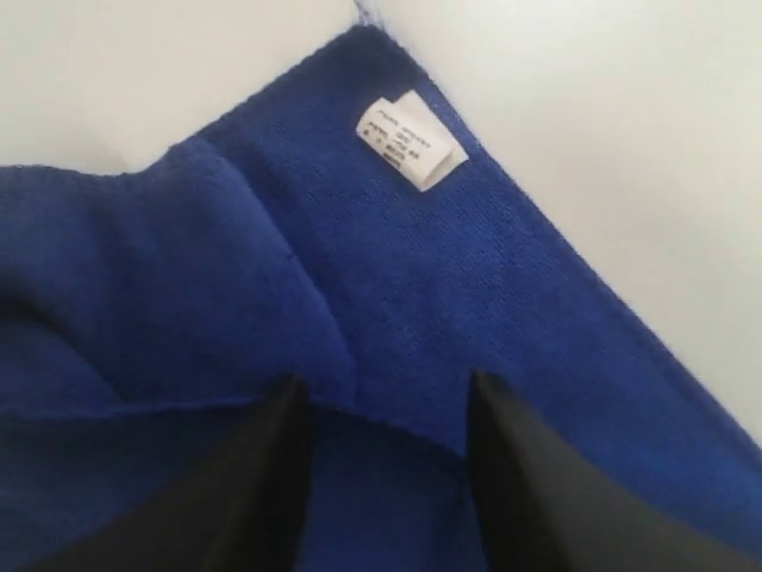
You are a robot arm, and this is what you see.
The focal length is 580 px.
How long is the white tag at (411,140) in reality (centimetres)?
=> 2.7 centimeters.
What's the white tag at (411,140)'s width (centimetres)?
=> 1.8 centimeters.
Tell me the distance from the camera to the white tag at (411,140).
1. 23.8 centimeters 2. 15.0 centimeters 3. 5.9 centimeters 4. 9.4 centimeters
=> 2.
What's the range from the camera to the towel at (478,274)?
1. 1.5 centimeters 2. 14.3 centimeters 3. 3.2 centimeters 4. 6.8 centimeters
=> 2.
